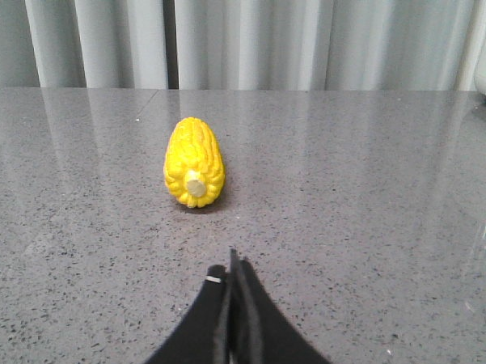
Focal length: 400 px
Along the approach vector, what's the offset from the TCP to the corn at pixel (193, 162)? In cm, please. Roughly is fine.
about 20 centimeters
Where does the corn at pixel (193, 162) sit, left or right, with respect to the gripper?
left
